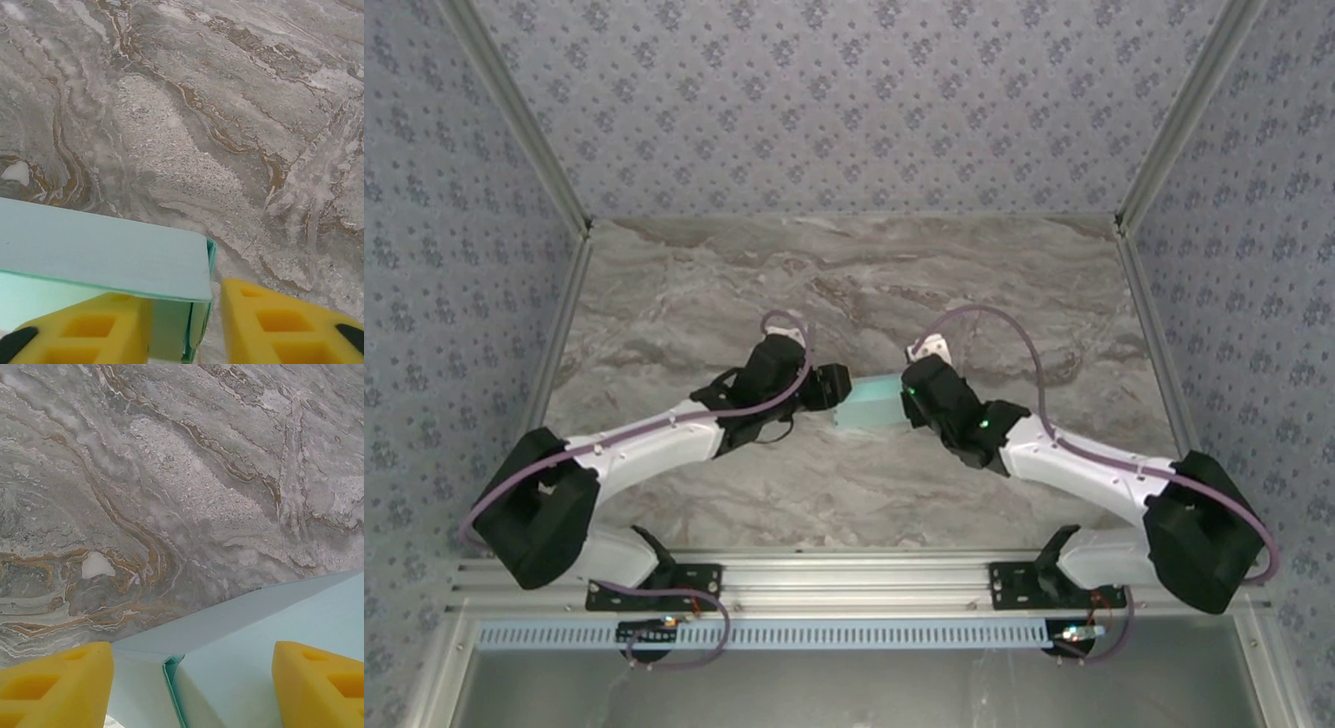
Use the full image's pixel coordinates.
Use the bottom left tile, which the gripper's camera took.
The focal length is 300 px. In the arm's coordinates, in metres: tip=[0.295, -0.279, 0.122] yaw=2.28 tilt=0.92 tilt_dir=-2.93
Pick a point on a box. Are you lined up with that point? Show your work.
Box: pixel (297, 629)
Spot straight below the gripper: (175, 657)
Gap right in the picture ≈ 0.056 m
Gap up in the picture ≈ 0.011 m
Picture right, in the arm's axes = (cos(yaw), sin(yaw)) = (cos(2.28), sin(2.28)) = (-0.651, 0.759)
Picture up, in the arm's axes = (-sin(yaw), cos(yaw)) = (-0.759, -0.651)
Move = gap right × picture right + gap up × picture up = 0.056 × (-0.651, 0.759) + 0.011 × (-0.759, -0.651) = (-0.045, 0.035) m
New position = tip + move = (0.295, -0.279) + (-0.045, 0.035) = (0.250, -0.244) m
Distance to move = √((-0.045)² + 0.035²) = 0.057 m
Lined up (within 0.02 m)? 0.057 ≥ 0.02, so no
